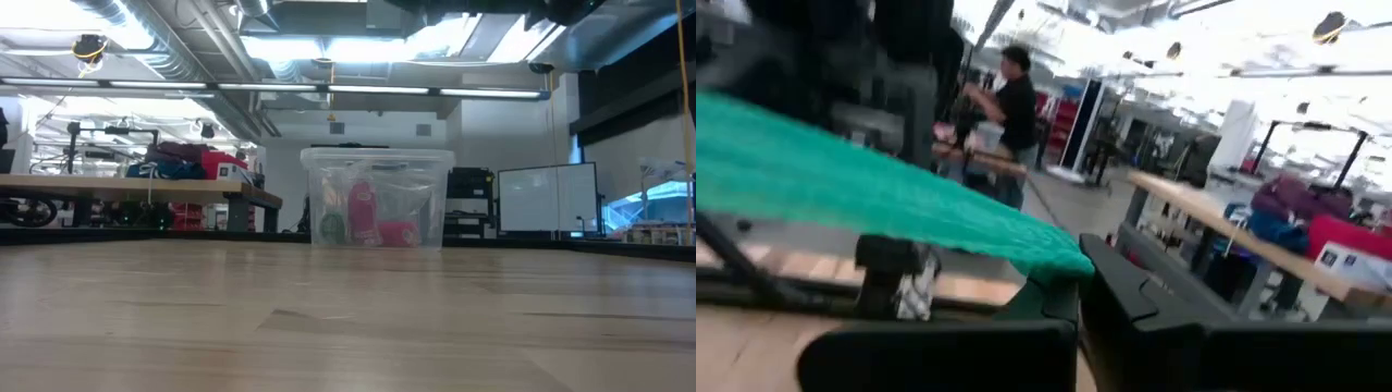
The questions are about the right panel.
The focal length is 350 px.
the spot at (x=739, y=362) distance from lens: 428 mm.
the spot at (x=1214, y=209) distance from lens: 1469 mm.
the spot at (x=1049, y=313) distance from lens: 60 mm.
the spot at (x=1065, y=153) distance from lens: 4696 mm.
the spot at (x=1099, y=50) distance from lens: 5137 mm.
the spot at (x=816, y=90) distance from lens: 173 mm.
